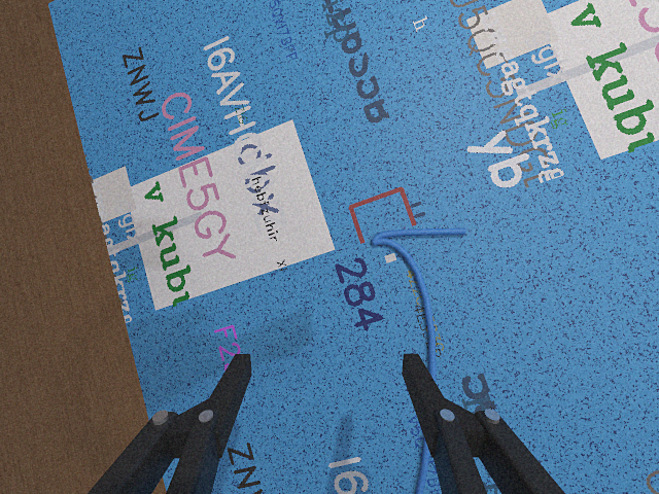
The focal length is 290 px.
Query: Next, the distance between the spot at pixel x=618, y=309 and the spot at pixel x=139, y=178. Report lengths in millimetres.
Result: That's roughly 406 mm.
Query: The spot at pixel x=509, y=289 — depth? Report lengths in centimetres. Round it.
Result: Maybe 22 cm.
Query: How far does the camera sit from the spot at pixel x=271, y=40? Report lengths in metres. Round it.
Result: The depth is 0.26 m.
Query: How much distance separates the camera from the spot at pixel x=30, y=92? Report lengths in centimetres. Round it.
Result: Close to 148 cm.
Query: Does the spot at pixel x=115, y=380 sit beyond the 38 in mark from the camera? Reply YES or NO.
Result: YES
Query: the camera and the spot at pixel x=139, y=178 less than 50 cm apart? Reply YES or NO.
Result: YES
